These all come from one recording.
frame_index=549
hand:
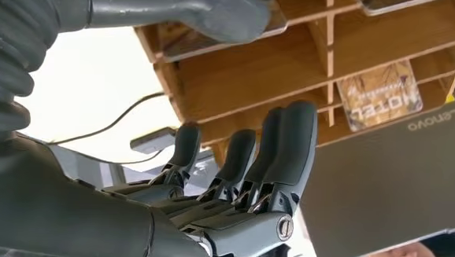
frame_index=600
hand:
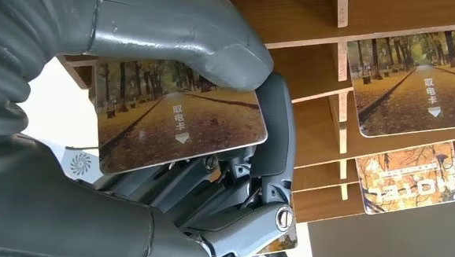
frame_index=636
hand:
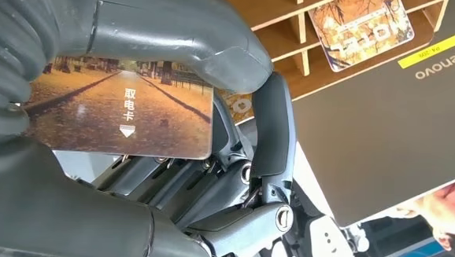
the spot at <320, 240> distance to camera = 1935 millimeters
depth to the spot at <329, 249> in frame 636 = 1924 millimeters
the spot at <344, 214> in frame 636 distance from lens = 317 millimeters
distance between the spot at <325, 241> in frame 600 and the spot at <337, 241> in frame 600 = 11 millimeters
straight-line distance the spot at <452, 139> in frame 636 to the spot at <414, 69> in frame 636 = 92 millimeters
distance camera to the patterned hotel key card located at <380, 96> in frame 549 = 228 millimeters
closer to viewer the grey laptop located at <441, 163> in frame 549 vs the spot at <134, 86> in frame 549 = the grey laptop located at <441, 163> in frame 549
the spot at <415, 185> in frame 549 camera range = 335 millimeters
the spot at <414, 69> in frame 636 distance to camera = 362 millimeters
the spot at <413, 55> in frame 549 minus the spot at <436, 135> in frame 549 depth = -141 millimeters
